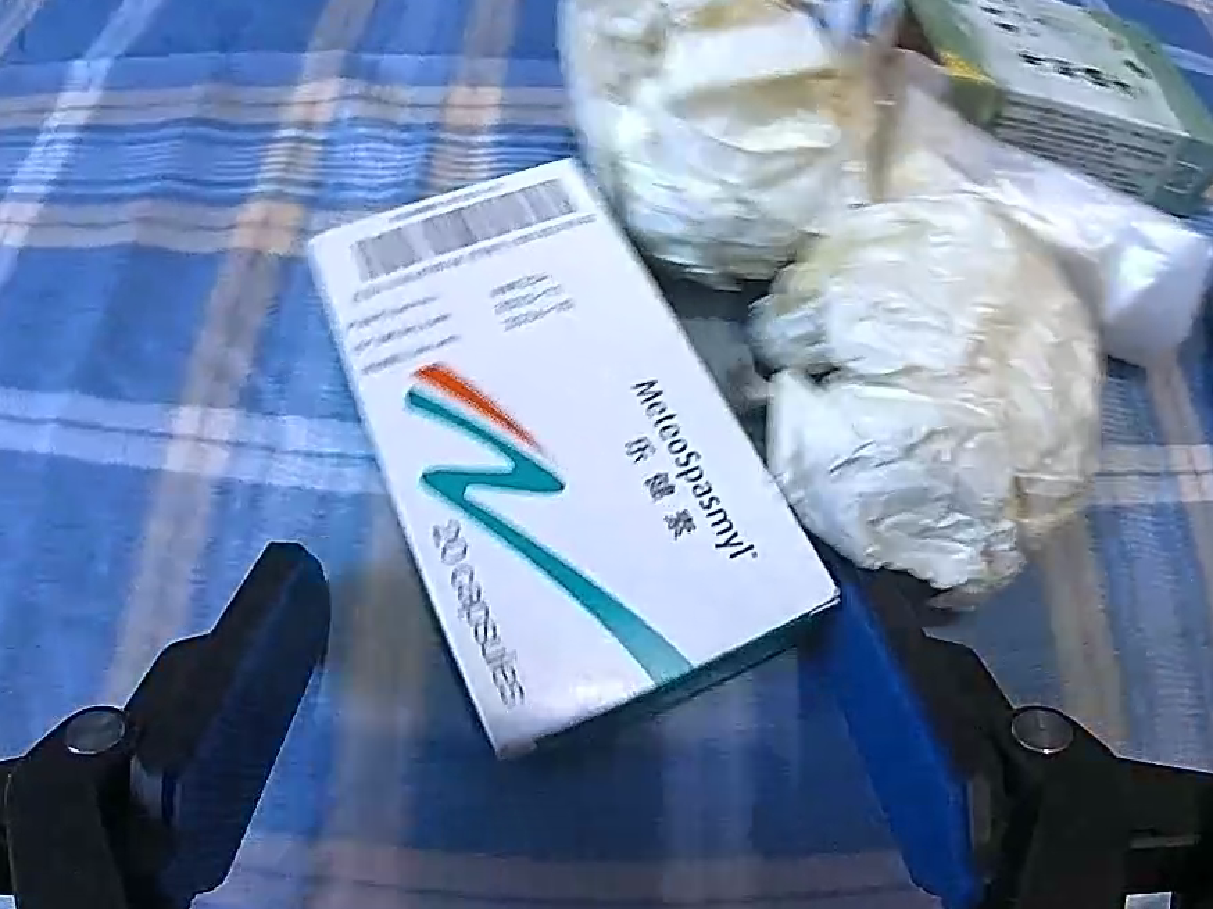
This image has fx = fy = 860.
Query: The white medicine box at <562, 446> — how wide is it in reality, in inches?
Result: About 1.9 in across.
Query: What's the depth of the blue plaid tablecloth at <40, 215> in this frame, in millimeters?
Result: Looks like 164 mm.
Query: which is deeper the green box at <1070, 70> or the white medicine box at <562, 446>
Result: The green box is further.
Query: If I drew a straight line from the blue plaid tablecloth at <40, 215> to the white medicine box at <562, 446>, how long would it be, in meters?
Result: That's roughly 0.134 m.
